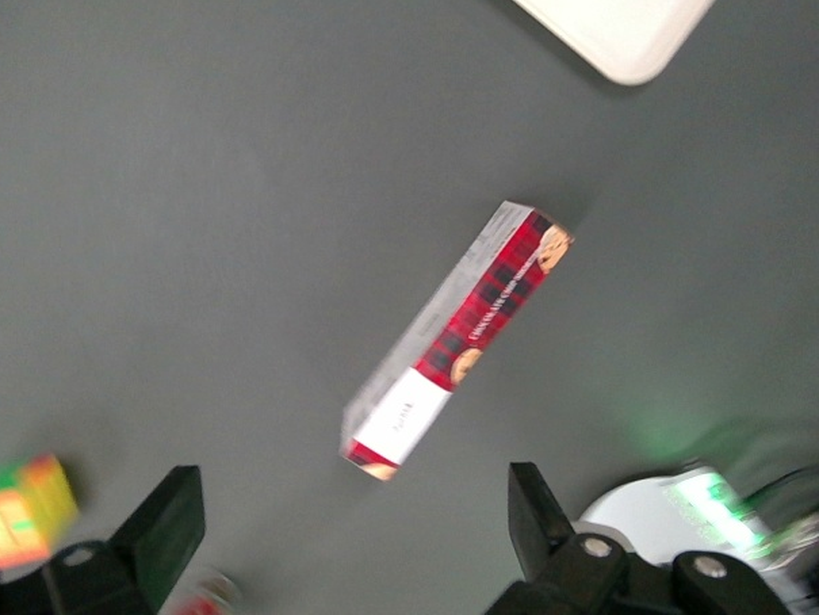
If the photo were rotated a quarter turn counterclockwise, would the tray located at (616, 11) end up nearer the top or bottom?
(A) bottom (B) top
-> B
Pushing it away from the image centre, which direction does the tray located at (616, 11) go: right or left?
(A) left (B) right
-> B
